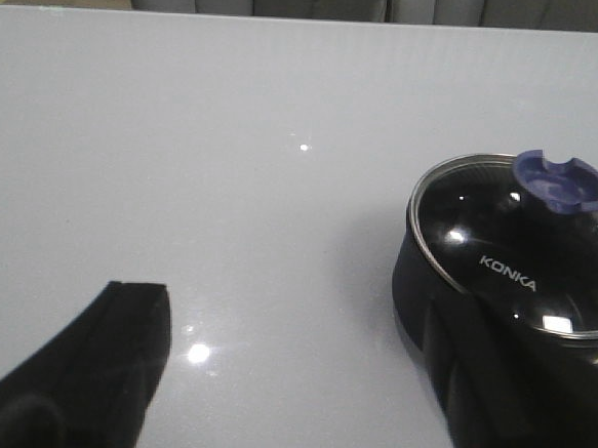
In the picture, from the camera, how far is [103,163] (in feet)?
1.686

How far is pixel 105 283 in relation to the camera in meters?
0.410

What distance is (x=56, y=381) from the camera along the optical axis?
7.8cm

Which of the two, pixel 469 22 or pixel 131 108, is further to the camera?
pixel 469 22

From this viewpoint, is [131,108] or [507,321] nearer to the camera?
[507,321]

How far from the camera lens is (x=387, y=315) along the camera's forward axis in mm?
406

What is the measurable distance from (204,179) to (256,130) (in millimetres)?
102

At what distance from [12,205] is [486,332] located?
473 millimetres

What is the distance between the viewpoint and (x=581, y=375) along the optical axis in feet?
0.250

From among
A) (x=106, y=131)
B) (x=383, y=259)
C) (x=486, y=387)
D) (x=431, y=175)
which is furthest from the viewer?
(x=106, y=131)

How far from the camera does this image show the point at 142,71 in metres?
0.645

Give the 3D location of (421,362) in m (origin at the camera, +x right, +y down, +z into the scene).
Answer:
(0.091, 0.103, 0.380)

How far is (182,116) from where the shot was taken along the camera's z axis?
58.4 centimetres

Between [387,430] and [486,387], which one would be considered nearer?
[486,387]

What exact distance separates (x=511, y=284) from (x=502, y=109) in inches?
15.63

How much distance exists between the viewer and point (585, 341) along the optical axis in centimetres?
30.9

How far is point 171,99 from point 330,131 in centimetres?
19.6

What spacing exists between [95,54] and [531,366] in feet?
2.308

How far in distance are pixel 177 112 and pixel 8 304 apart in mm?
287

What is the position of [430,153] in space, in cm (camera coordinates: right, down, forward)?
(14.9, -8.0, 56.7)

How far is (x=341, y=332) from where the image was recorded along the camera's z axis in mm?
392

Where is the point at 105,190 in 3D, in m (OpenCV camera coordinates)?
(-0.186, -0.033, 0.487)

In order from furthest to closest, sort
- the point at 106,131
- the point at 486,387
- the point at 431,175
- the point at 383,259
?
the point at 106,131 > the point at 383,259 > the point at 431,175 > the point at 486,387
